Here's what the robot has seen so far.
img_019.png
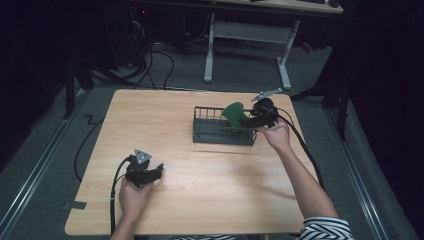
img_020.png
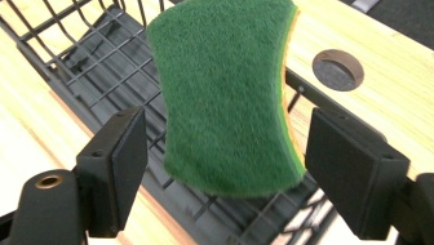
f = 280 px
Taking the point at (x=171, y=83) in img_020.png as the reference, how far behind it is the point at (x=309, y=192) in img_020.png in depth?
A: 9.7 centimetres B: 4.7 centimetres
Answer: B: 4.7 centimetres
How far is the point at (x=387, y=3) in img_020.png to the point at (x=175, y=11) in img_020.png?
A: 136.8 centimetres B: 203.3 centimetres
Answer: A: 136.8 centimetres
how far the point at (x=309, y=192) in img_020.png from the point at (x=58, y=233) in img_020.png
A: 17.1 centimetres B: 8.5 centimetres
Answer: A: 17.1 centimetres
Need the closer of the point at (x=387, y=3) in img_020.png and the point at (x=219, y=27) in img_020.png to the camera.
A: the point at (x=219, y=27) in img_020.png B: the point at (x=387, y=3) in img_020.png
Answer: A: the point at (x=219, y=27) in img_020.png
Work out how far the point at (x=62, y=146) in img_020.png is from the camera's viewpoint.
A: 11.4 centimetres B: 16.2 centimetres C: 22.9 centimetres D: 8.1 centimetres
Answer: C: 22.9 centimetres
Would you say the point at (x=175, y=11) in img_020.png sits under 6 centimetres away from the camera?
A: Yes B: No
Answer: B: No
